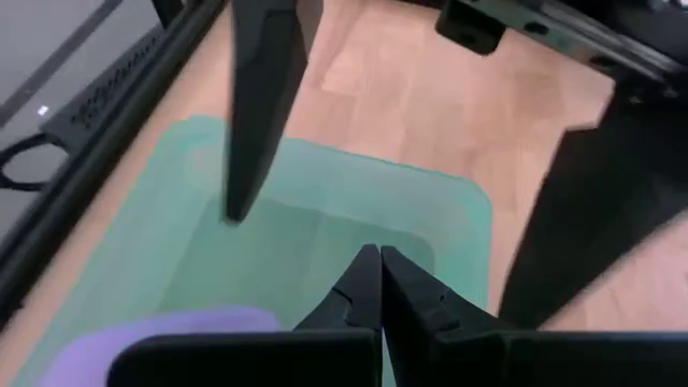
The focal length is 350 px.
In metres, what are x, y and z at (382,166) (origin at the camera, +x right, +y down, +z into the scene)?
(0.027, -0.024, 0.268)

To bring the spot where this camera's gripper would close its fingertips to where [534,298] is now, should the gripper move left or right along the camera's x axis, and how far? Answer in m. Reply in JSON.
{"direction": "right", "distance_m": 0.041}

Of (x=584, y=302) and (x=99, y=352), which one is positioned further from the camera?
(x=584, y=302)

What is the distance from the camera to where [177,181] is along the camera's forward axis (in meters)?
0.24

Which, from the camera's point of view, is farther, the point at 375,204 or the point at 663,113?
the point at 375,204

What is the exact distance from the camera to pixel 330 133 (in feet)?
0.91

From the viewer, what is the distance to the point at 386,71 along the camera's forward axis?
316mm

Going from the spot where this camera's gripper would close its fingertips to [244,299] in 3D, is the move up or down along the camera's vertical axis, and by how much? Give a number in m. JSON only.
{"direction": "down", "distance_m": 0.044}

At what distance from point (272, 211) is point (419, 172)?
0.11 m

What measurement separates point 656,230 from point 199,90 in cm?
30.2

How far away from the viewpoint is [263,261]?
0.23 metres

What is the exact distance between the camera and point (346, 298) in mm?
71

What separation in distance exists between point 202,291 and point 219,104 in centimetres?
15.2

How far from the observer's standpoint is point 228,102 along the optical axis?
0.29 m

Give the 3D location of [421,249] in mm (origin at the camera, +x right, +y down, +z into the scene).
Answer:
(52, 36, 240)

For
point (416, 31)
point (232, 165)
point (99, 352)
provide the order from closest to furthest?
point (232, 165) < point (99, 352) < point (416, 31)

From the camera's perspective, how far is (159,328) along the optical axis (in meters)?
0.20

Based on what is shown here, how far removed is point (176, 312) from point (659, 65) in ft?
0.79

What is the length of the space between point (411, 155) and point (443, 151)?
0.091ft

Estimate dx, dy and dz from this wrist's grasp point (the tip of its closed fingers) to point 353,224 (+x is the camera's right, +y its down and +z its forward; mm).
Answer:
(-6, 0, 136)

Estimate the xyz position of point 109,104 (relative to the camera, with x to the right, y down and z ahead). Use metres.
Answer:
(-0.187, -0.073, 0.271)

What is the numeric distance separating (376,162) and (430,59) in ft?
0.43

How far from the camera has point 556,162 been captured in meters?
0.11

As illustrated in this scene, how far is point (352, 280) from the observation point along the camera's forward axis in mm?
80

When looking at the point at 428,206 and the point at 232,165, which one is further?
the point at 428,206

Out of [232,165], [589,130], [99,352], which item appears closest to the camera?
[232,165]

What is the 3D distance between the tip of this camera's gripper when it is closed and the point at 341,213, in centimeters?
14.0
